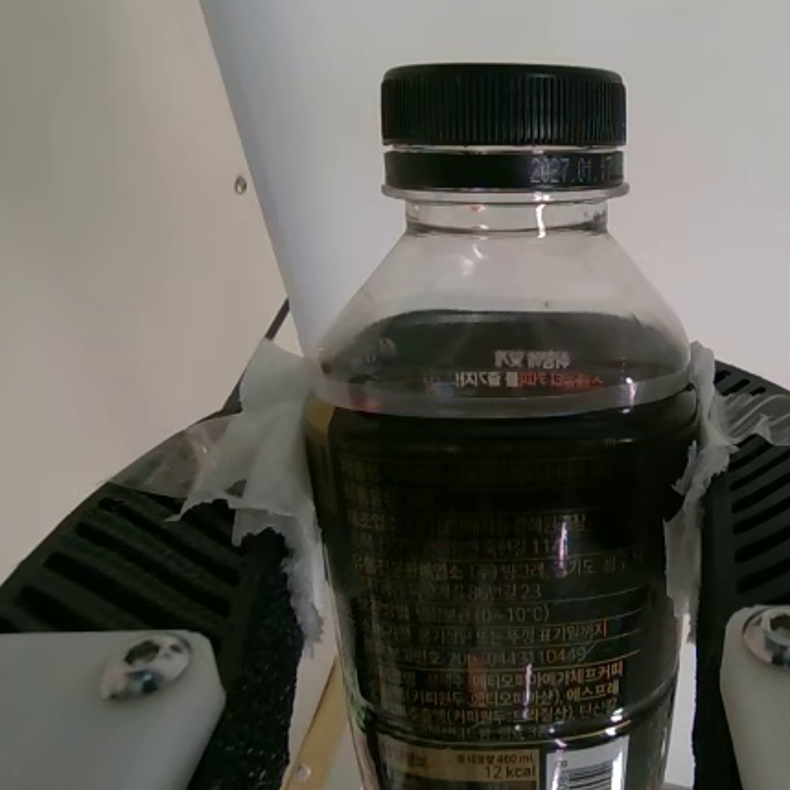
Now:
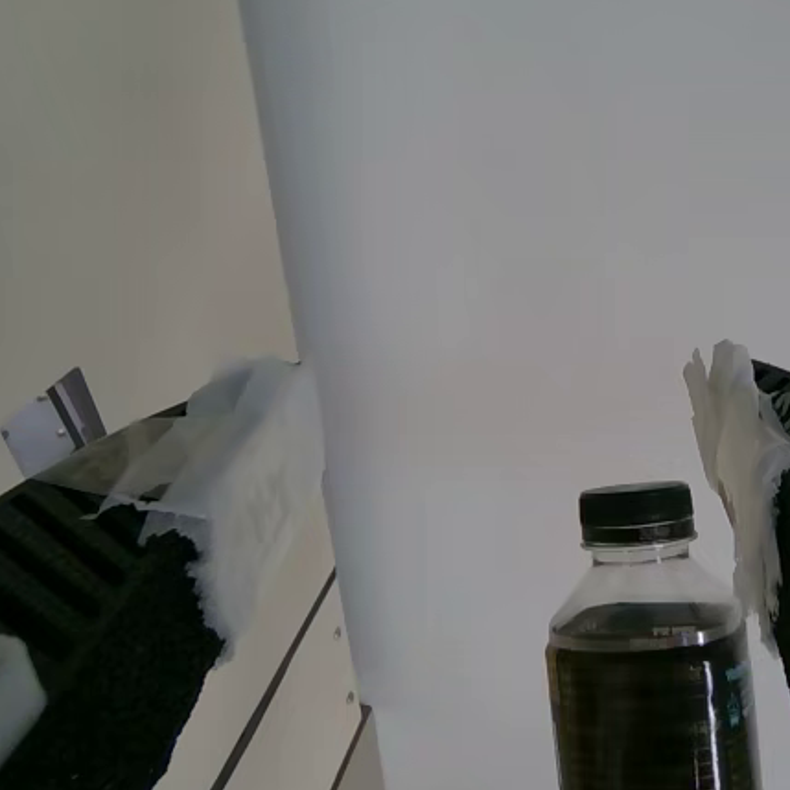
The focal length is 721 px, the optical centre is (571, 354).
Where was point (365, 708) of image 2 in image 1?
hidden
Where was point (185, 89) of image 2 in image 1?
out of view
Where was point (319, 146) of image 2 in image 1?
out of view
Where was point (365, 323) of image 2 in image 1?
[286, 3]
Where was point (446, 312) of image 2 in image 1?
out of view
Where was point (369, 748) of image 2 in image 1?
hidden
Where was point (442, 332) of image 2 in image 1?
[379, 16]
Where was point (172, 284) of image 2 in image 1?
out of view
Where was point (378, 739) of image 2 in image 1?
hidden
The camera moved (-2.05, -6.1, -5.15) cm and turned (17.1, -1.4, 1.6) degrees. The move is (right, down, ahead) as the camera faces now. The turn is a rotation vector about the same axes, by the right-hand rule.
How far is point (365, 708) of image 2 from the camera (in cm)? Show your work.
Match in image 1: hidden, so can't triangulate
Estimated depth: about 98.5 cm
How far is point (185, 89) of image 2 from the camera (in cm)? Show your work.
Match in image 1: out of view, so can't triangulate
Estimated depth: about 41.8 cm
